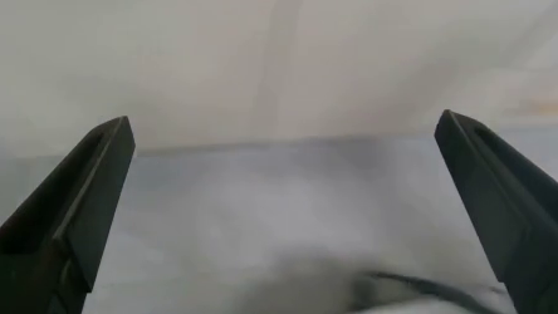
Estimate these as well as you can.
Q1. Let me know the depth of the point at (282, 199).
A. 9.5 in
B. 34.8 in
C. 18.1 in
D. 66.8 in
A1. B

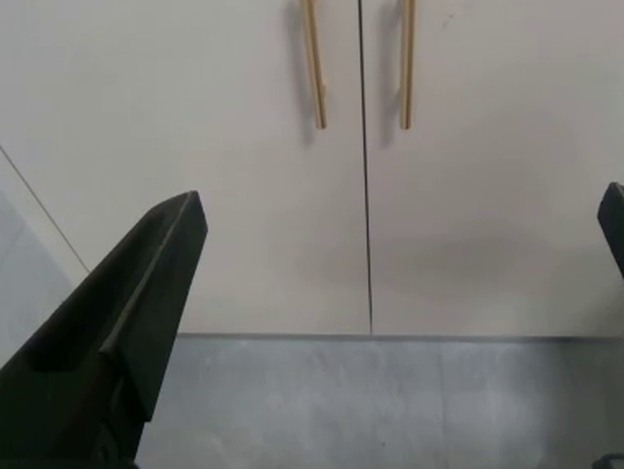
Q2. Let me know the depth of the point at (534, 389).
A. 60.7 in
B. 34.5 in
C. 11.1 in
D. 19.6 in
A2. B

